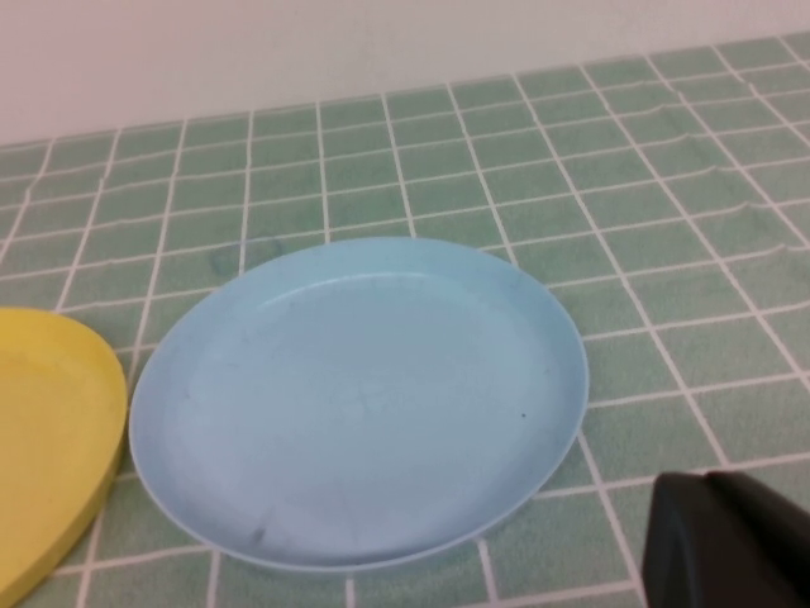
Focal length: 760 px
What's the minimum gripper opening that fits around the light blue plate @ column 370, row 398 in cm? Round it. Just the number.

19

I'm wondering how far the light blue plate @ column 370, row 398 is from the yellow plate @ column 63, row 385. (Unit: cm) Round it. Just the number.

14

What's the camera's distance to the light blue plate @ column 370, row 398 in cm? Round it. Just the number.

33

